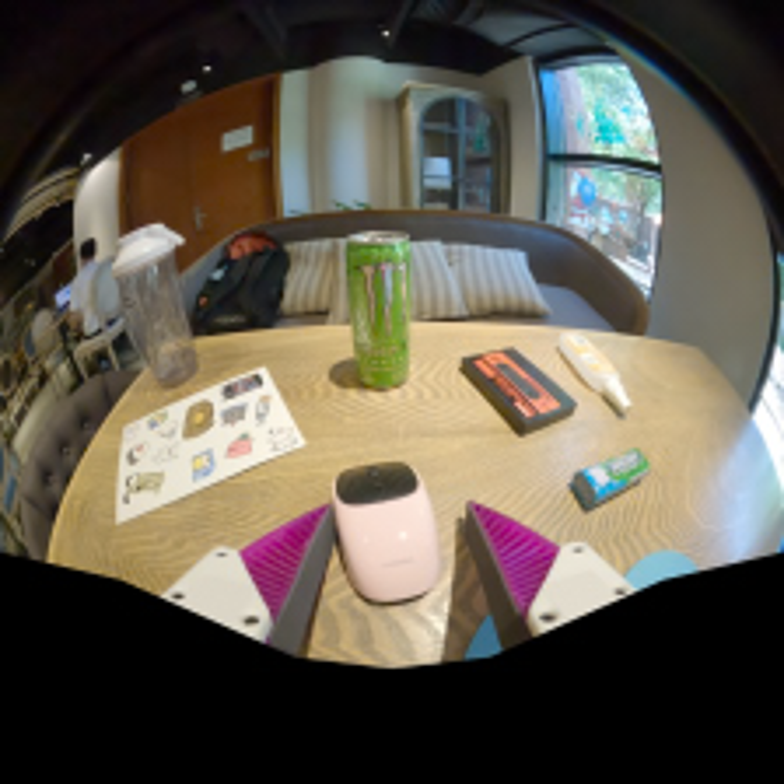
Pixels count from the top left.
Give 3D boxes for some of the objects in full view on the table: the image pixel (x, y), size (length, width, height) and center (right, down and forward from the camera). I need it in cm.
1. pink electronic device: [390, 551]; [7.9, 5.4, 4.4]; [-0.3, 8.7, 16.9] cm

